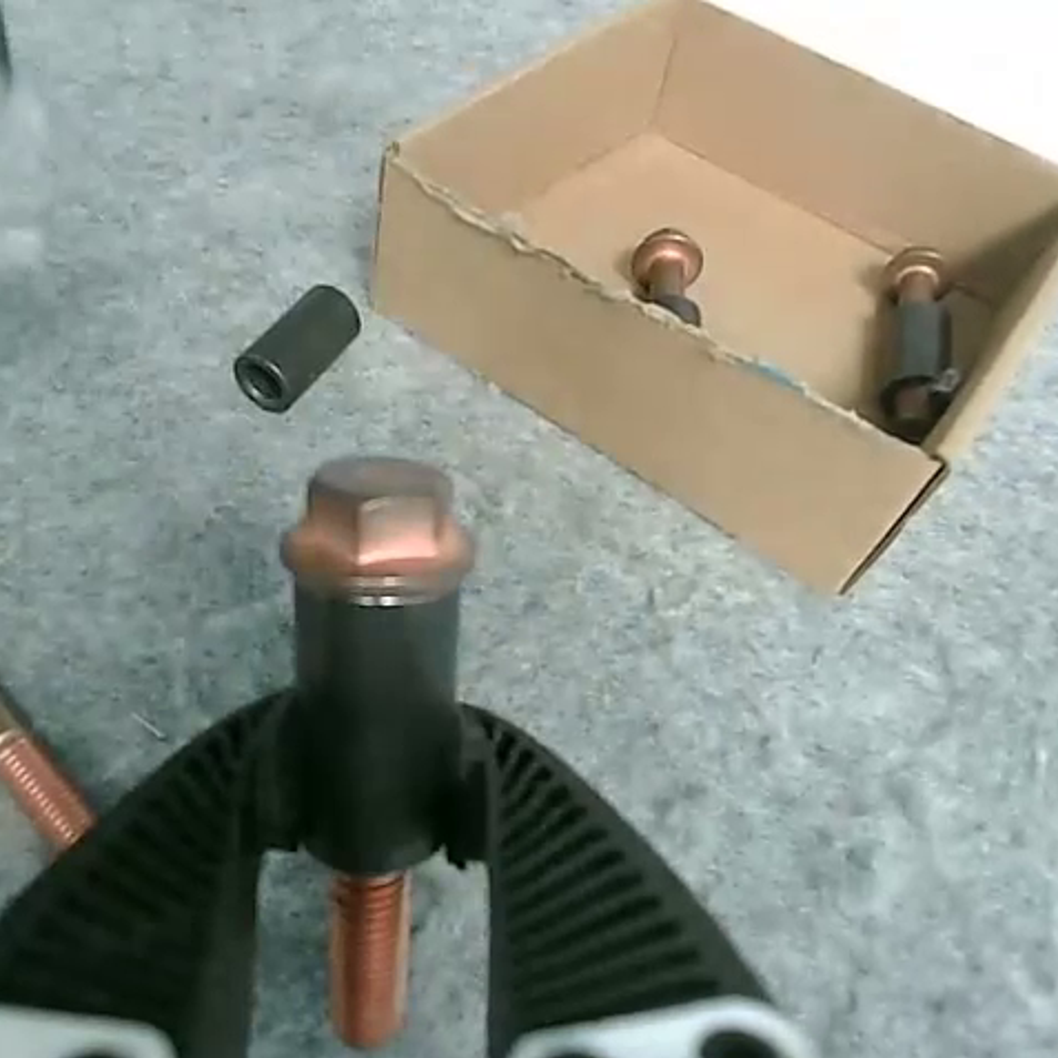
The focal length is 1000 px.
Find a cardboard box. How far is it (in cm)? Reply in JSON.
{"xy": [682, 116], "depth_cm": 35.2}
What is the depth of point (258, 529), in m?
0.231
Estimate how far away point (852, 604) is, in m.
0.241
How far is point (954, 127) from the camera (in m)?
0.300
